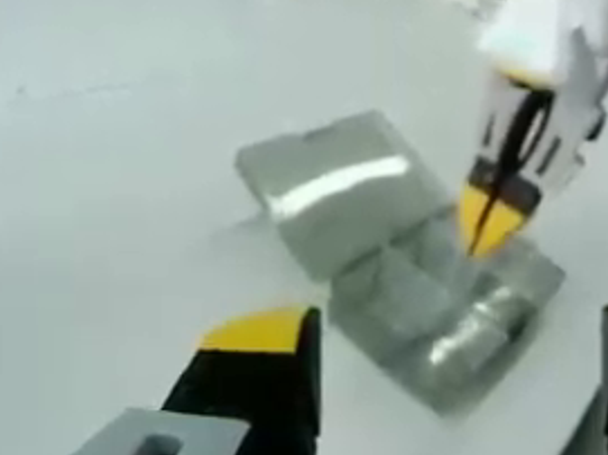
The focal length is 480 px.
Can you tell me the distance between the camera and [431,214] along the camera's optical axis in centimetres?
38.7

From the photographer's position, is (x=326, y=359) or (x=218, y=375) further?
(x=326, y=359)

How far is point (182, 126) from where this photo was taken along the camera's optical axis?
0.503m

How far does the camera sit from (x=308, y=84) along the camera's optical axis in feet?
2.062

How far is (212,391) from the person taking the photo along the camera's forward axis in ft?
0.285

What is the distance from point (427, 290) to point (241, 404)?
262 millimetres

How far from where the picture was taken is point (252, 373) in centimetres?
9.1

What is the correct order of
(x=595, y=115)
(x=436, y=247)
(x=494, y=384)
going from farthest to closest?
(x=436, y=247), (x=494, y=384), (x=595, y=115)

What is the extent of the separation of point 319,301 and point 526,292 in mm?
156

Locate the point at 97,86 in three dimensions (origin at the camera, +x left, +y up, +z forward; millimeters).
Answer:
(260, 149, 528)

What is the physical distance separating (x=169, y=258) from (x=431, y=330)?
204mm

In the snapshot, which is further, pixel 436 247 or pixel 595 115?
pixel 436 247

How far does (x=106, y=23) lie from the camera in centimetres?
65.9

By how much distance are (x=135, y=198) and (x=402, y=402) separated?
273 millimetres

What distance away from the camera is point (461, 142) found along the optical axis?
1.887ft

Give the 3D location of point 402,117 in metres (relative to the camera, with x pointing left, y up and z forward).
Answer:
(-0.128, 0.144, 0.604)

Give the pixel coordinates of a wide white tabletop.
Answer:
(7,169)

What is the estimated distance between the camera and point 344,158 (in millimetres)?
402
